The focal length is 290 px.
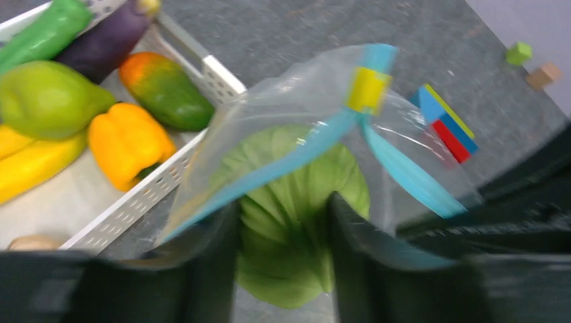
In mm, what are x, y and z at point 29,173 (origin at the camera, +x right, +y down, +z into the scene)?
(-249, 10, 276)

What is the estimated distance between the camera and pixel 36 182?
0.931 ft

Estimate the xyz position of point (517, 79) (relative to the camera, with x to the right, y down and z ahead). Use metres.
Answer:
(0.386, -0.141, 0.489)

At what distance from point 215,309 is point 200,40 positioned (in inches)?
15.39

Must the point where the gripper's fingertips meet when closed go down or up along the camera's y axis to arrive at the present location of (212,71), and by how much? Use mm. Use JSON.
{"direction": "up", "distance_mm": 110}

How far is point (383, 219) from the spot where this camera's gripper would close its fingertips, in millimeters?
240

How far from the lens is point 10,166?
269mm

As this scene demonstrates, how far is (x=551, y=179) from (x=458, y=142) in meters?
0.288

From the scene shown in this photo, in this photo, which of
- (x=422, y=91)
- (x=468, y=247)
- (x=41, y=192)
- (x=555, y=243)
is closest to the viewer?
(x=555, y=243)

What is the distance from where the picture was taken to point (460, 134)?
384 millimetres

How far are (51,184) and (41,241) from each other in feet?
0.232

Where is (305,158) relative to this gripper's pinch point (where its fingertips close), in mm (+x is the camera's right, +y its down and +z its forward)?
(8, -20, -24)

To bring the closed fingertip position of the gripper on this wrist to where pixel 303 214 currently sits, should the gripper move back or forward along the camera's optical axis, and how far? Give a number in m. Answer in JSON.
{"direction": "back", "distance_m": 0.021}

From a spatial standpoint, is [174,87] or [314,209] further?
[174,87]

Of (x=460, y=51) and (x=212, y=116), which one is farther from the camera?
(x=460, y=51)

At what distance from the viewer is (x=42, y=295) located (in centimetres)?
3.1

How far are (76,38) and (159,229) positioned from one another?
20.8 cm

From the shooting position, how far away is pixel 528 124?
456 millimetres

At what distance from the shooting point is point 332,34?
0.447 m

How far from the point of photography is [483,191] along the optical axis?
141mm

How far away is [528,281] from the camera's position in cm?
3.1

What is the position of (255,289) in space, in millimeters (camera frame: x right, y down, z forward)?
(-16, 61, 138)

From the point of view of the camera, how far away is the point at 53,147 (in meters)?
0.282

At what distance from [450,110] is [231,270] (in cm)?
39.0

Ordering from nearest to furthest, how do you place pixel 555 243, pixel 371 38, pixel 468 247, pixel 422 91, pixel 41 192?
1. pixel 555 243
2. pixel 468 247
3. pixel 41 192
4. pixel 422 91
5. pixel 371 38

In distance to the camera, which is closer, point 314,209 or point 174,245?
point 174,245

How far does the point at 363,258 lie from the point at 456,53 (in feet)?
1.729
